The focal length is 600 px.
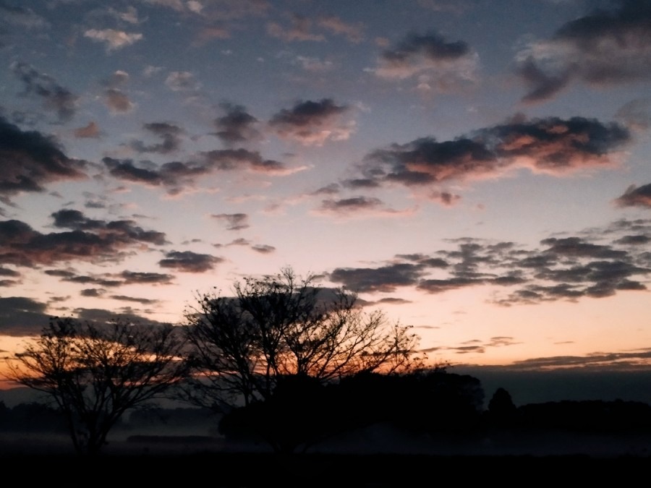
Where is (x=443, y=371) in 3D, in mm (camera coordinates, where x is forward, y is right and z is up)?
(32438, 6365, -6933)

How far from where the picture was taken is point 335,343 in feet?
109

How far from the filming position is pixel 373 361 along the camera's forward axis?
33594 mm

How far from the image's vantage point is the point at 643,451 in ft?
124

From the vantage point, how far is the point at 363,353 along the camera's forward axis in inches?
1324

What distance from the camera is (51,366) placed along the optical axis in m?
46.3

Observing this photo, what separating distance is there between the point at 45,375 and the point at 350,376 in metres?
26.7

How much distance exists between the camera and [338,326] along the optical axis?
33.8 metres

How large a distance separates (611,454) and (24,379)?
47.6 m

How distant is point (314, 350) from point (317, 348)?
304 mm

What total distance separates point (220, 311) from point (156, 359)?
16707 mm

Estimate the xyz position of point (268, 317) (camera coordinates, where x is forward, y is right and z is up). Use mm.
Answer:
(33000, -3128, -4025)

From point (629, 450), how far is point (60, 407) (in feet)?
137

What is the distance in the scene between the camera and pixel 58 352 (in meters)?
46.2

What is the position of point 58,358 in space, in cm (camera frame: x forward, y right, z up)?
(4634, -2068, -884)

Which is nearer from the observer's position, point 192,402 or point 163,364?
point 192,402

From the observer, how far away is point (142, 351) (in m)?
48.2

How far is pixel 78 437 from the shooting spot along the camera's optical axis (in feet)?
159

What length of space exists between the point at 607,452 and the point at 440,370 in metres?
37.4

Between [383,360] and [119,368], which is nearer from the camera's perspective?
[383,360]

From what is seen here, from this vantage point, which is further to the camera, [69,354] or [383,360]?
[69,354]
